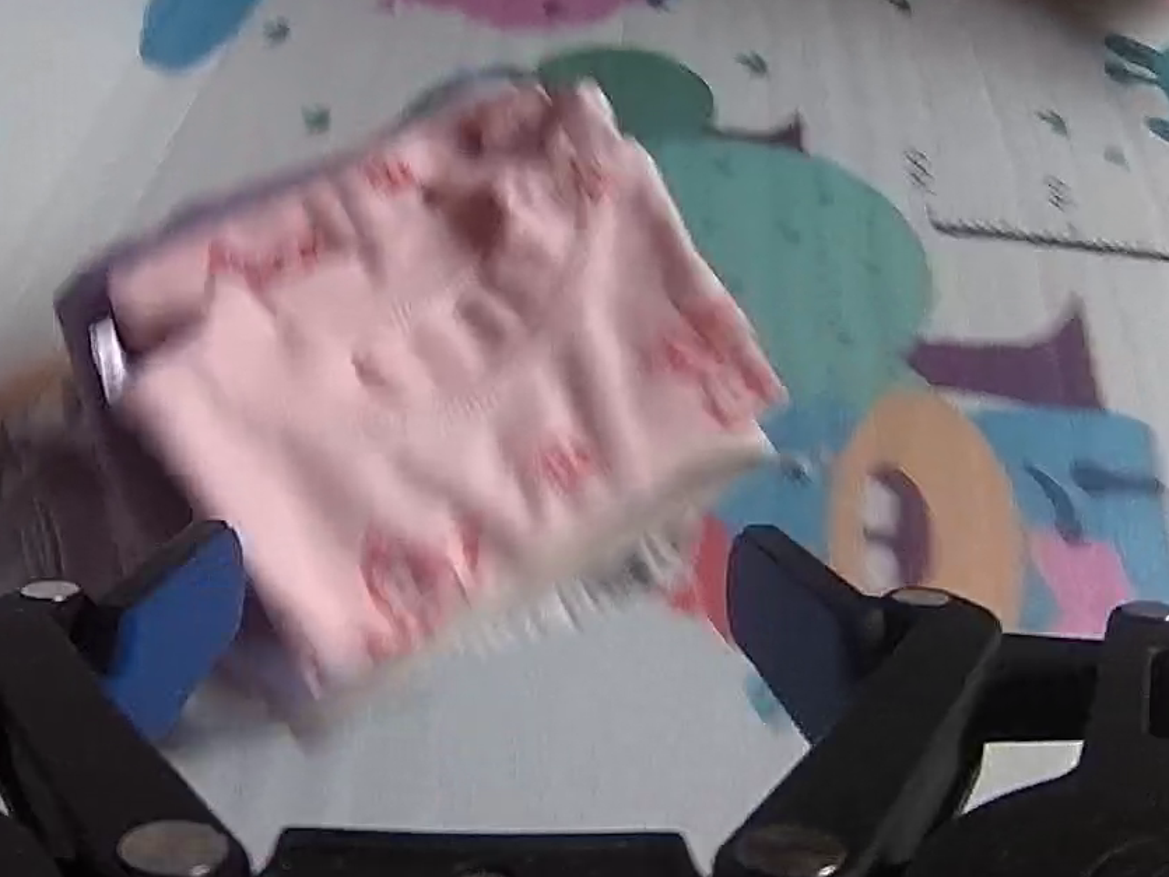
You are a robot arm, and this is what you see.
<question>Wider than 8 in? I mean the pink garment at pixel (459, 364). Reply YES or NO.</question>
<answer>NO</answer>
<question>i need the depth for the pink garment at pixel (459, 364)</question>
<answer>27.7 cm</answer>
